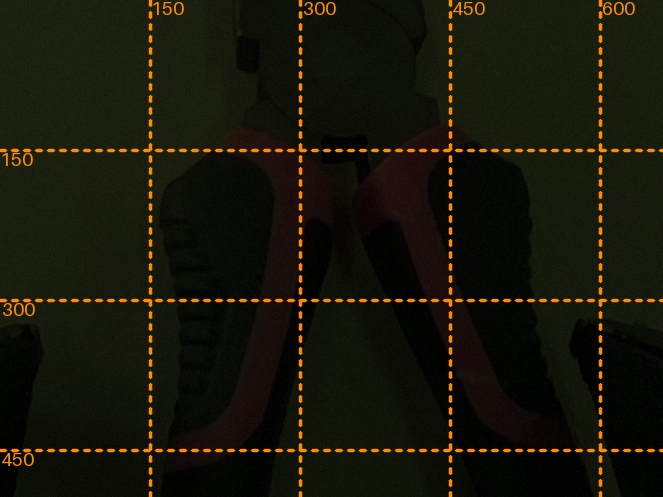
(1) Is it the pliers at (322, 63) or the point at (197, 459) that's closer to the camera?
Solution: the point at (197, 459)
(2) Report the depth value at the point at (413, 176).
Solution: 0.105 m
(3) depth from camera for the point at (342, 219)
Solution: 0.119 m
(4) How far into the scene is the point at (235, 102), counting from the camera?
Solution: 0.129 m
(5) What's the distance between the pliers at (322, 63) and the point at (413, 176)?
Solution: 0.022 m
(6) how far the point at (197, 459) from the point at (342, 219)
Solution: 0.043 m
